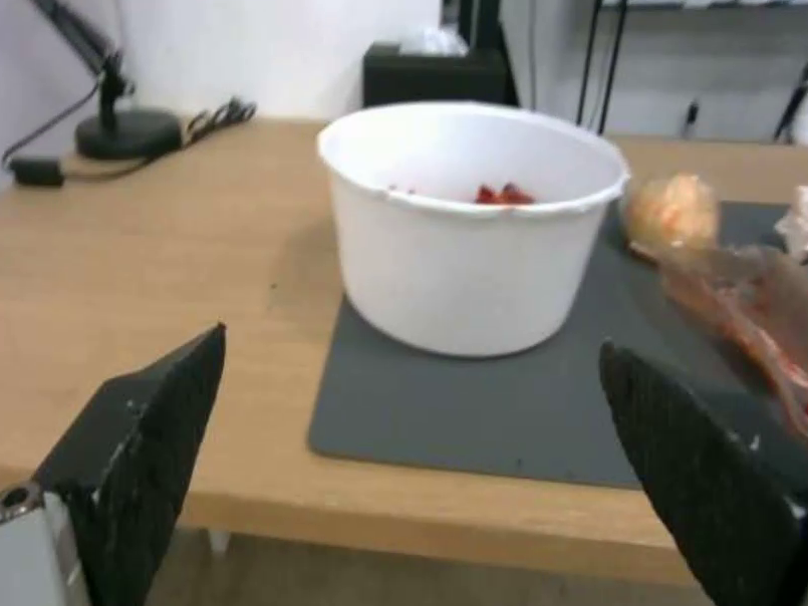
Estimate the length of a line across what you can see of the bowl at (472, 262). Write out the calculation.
Actual size ~ 21.4 cm
Opposite edges: (472, 103), (472, 356)
Apparent size = 356 - 103 = 253 px
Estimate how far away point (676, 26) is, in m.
2.577
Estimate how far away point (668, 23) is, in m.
2.575
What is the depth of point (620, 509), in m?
0.269
